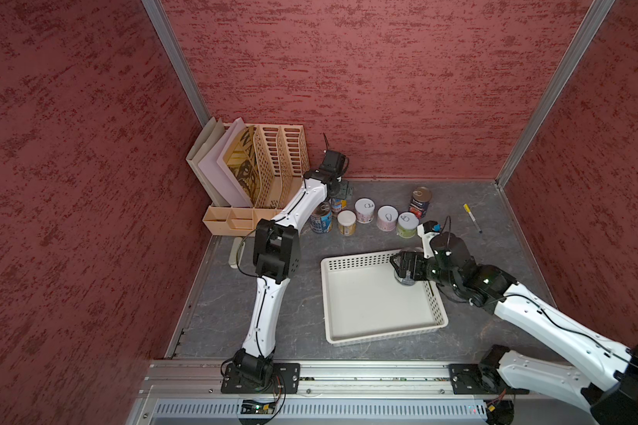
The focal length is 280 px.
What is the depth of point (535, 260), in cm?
104.4
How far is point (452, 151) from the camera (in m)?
1.15
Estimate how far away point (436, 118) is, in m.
1.03
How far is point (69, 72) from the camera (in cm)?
55.0
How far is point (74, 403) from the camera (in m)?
0.56
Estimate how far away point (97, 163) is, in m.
0.61
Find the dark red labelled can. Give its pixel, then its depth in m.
(422, 195), 1.039 m
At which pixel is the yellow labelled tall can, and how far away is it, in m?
(339, 203), 1.041 m
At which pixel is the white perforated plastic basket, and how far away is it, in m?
(364, 300), 0.901 m
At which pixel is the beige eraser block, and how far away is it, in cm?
(234, 255), 94.1 cm
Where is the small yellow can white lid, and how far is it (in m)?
(346, 219), 1.013 m
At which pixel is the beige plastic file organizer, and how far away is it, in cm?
(284, 150), 110.1 cm
